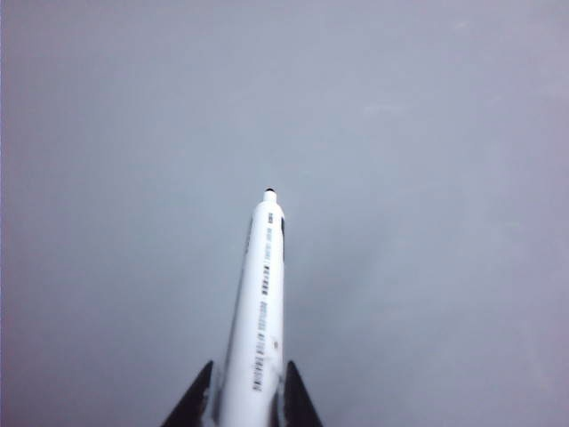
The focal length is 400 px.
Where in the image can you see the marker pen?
(257, 329)

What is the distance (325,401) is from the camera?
15.48 inches

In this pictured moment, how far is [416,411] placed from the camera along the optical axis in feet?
1.203

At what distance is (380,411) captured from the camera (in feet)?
1.247

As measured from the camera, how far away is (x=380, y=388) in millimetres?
370

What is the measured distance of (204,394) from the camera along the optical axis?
0.273 ft
